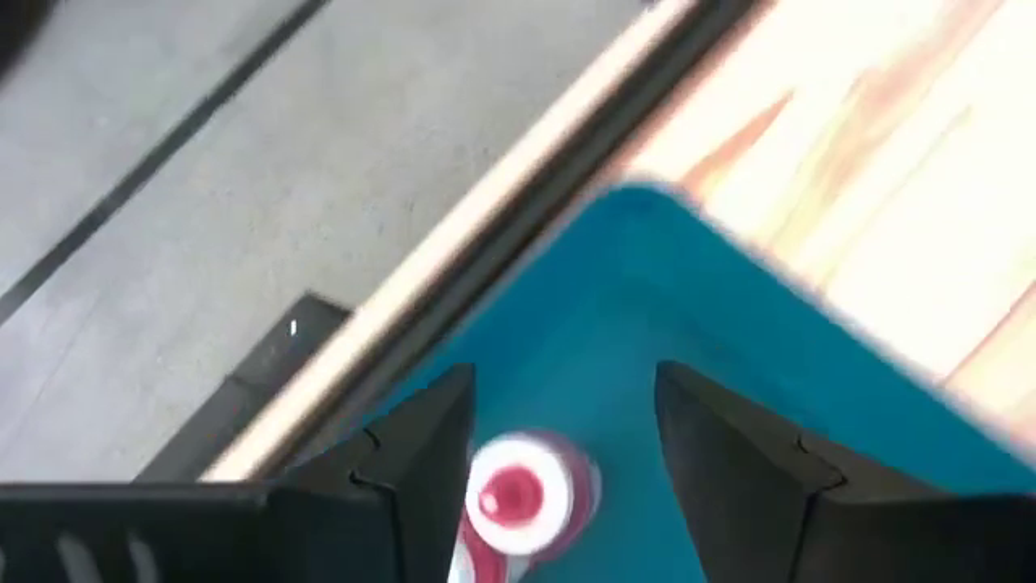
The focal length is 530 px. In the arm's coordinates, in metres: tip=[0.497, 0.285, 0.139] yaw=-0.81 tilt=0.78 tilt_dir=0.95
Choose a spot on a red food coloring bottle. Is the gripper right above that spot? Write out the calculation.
Red food coloring bottle: at (518, 493)
Going straight down, the gripper lands at: (601, 459)
Offset right in the picture ≈ -0.016 m
Offset up in the picture ≈ -0.019 m
Picture right, in the arm's axes = (cos(yaw), sin(yaw)) = (cos(-0.81), sin(-0.81)) = (0.689, -0.724)
Picture up, in the arm's axes = (-sin(yaw), cos(yaw)) = (0.724, 0.689)
Move = offset right · picture right + offset up · picture up = -0.016 · (0.689, -0.724) + (-0.019) · (0.724, 0.689) = (-0.025, -0.002) m
Target = tip + move = (0.497, 0.285) + (-0.025, -0.002) = (0.472, 0.283) m
Length of the move = √((-0.025)² + (-0.002)²) = 0.025 m
Lined up (within 0.02 m)? 0.025 ≥ 0.02, so no
